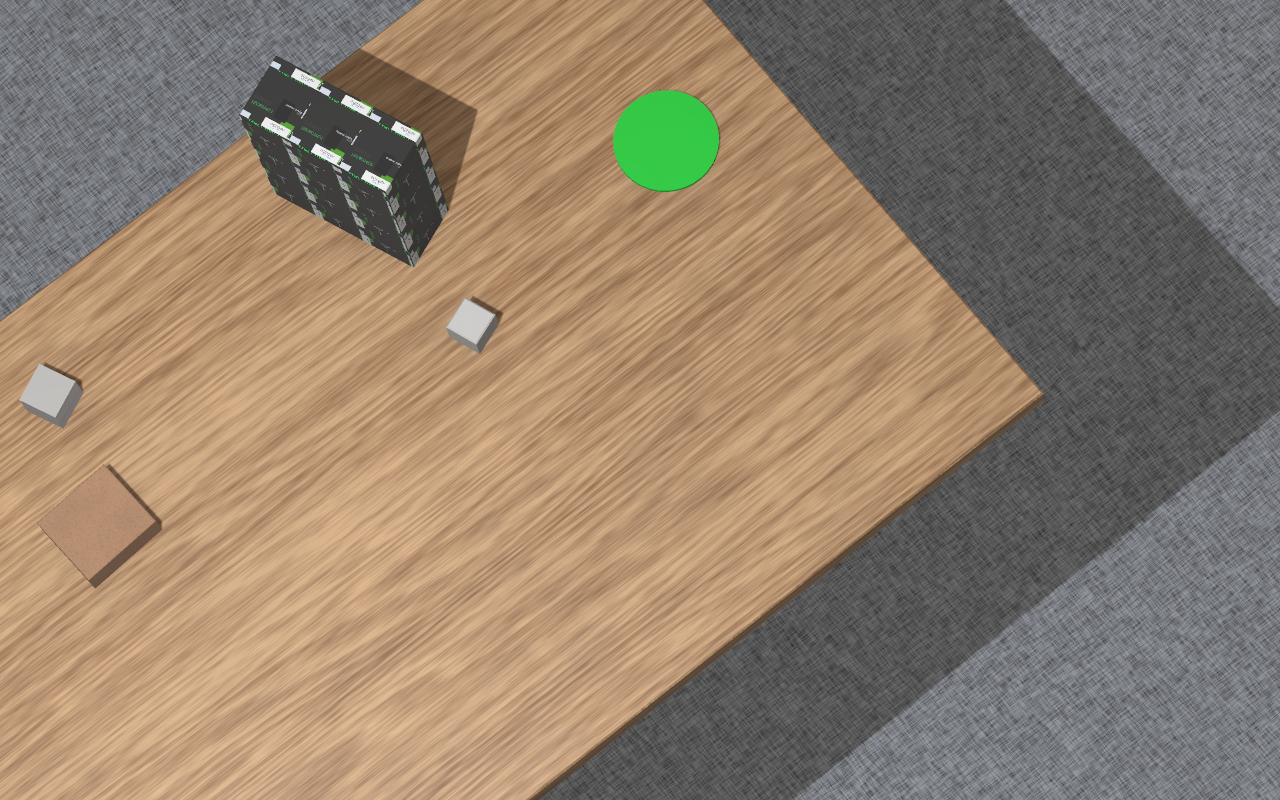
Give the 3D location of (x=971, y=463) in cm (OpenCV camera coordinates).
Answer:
(36.7, 7.0, 475.1)

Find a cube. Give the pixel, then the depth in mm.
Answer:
(472, 325), 3826 mm

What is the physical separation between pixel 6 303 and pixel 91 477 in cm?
110.7

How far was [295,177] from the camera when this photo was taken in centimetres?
380.2

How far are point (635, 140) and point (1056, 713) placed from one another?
3.507 feet

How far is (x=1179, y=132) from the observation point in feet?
15.880

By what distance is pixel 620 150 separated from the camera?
389.2cm

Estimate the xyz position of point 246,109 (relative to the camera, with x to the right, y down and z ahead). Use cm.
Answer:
(-34.0, -25.1, 370.3)

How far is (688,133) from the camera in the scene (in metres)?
3.892

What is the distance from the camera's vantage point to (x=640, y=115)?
390.0 centimetres

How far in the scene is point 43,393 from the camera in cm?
383.0

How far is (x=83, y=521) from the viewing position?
12.466 feet

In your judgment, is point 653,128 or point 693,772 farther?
point 693,772

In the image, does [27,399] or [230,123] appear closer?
[27,399]

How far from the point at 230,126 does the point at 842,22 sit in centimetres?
71.1

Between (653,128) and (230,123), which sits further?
(230,123)

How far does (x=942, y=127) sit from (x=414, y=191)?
1236 mm

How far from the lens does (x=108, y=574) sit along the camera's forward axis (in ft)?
12.507

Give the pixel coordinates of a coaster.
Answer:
[666, 141]
